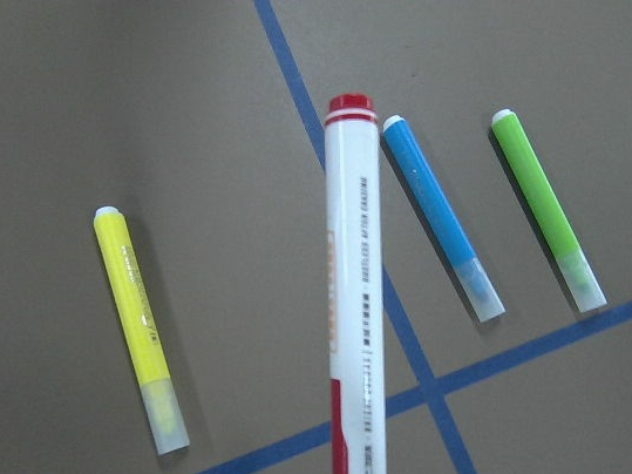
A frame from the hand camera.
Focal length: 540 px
- Can you estimate how long the yellow marker near (142, 339) is?
- approximately 5.6 in
- What's the length of the vector from the green marker near (562, 241) to the blue marker near (398, 134)?
- approximately 4.8 in
- Depth reading at the green marker near (562, 241)?
- approximately 13.4 in
